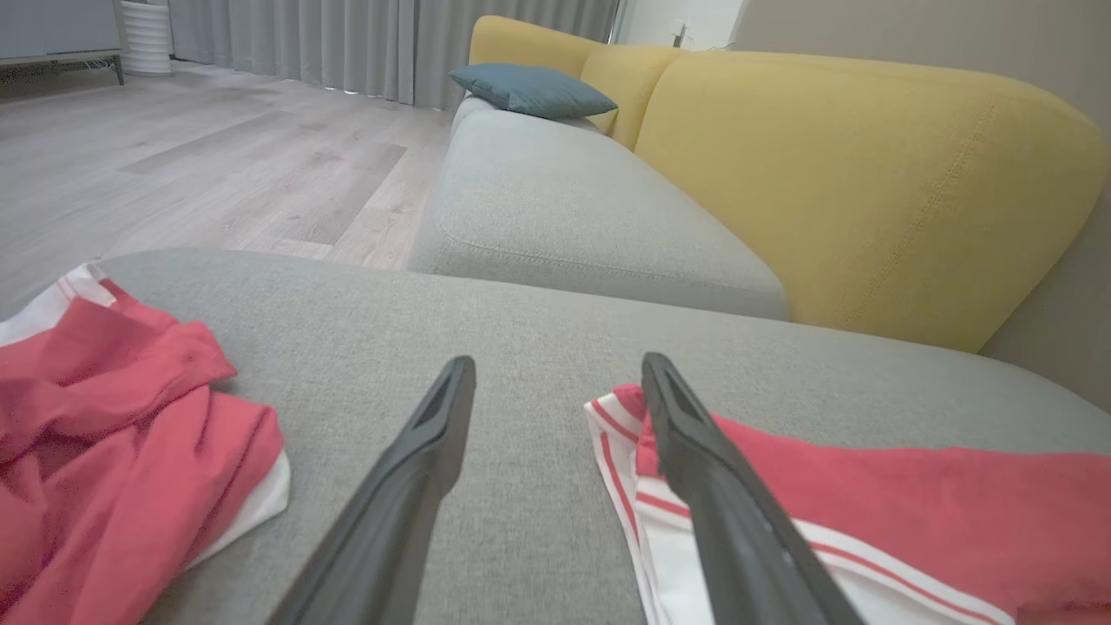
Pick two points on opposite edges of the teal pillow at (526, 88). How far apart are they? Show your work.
True span ≈ 65.1 cm
Edges: (450, 72), (617, 107)
Span in the image = √((617 − 450)² + (107 − 72)²) = 171 px
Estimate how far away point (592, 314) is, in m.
0.355
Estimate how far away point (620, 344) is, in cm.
31.5
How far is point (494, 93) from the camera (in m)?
1.452
